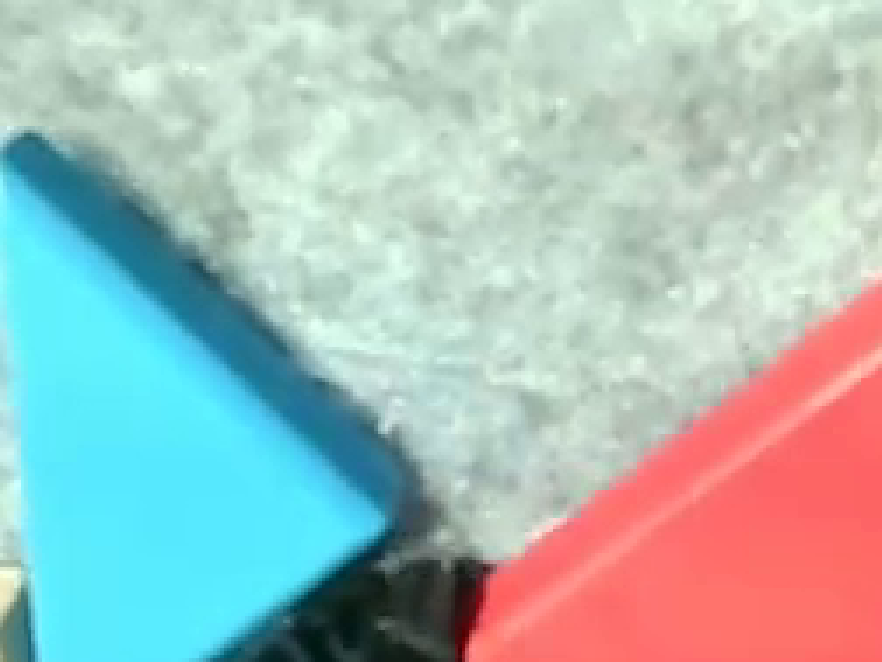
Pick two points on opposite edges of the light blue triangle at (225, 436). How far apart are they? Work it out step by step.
Actual size ≈ 2.3 cm
Opposite edges: (17, 458), (369, 421)
Apparent size = √((369 − 17)² + (458 − 421)²) = 354 px
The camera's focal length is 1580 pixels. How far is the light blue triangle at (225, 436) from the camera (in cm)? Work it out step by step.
Depth = focal length × actual size / apparent size = 1580 × 2.3 / 354 = 10.3 cm
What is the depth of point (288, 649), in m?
0.106
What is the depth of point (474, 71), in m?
0.102
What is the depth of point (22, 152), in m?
0.101
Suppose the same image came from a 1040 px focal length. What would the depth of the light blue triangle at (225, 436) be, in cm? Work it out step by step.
Depth = focal length × actual size / apparent size = 1040 × 2.3 / 354 = 6.8 cm
